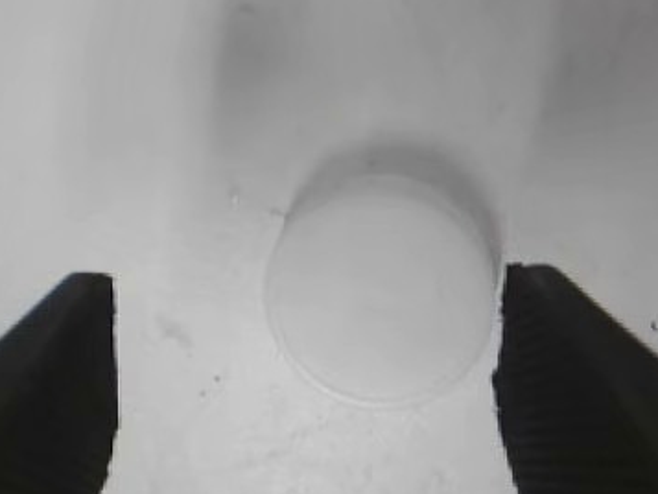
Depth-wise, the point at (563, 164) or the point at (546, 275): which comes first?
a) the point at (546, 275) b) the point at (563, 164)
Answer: a) the point at (546, 275)
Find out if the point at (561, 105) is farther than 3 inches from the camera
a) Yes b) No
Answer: a) Yes
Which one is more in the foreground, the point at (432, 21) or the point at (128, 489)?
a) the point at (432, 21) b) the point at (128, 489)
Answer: a) the point at (432, 21)
